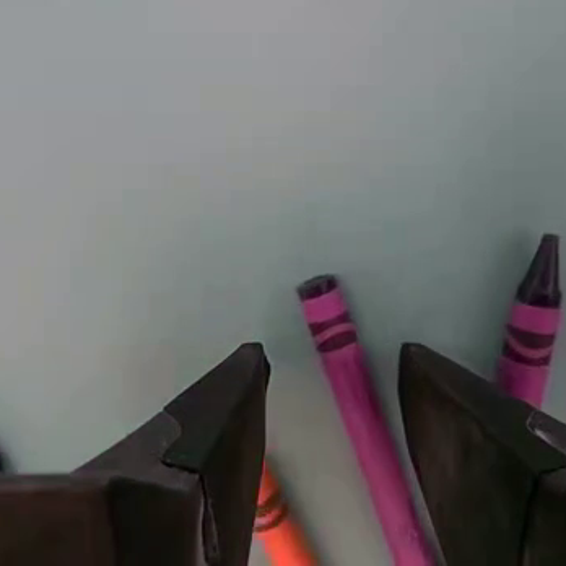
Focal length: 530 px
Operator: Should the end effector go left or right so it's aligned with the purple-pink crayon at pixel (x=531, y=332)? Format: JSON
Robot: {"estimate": "right"}
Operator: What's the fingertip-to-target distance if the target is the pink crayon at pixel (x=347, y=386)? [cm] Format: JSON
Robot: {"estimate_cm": 0.5}
